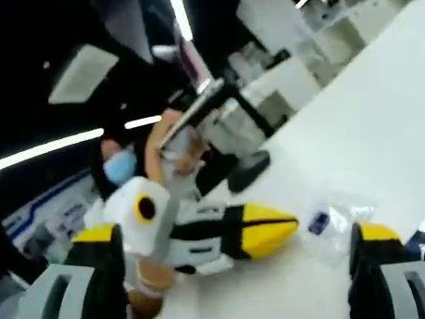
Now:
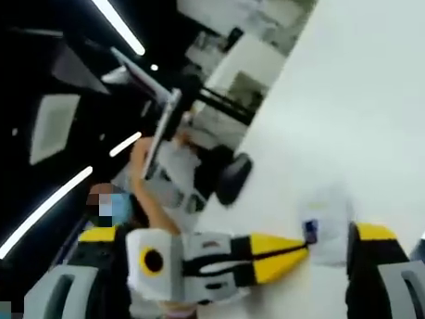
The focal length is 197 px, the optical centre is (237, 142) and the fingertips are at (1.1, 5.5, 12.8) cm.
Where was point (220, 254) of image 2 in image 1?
[212, 220]
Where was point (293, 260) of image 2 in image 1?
[281, 231]
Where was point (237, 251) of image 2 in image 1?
[229, 218]
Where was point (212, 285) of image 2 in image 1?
[196, 249]
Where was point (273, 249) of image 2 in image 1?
[264, 218]
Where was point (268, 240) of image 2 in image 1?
[262, 210]
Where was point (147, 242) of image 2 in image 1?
[146, 190]
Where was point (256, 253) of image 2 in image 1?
[247, 220]
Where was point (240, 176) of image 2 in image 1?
[255, 170]
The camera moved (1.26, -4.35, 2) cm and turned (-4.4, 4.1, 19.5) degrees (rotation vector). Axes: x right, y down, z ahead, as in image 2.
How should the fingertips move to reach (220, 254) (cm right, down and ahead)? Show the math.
Match in image 1: (212, 220)
Lens distortion: too large to triangulate
Depth by eye ~ 17.2 cm
Right of the camera ~ -1.7 cm
Down from the camera ~ 11.1 cm
From the fingertips = (right, down, depth) - fingertips = (-1.7, 11.1, 17.2) - (1.1, 5.5, 12.8) = (-2.8, 5.6, 4.4) cm
Between the fingers? no
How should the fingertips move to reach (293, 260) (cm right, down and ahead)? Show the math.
Match in image 1: (281, 231)
Lens distortion: too large to triangulate
Depth by eye ~ 14.2 cm
Right of the camera ~ 4.7 cm
Down from the camera ~ 10.1 cm
From the fingertips = (right, down, depth) - fingertips = (4.7, 10.1, 14.2) - (1.1, 5.5, 12.8) = (3.6, 4.6, 1.4) cm
Between the fingers? no
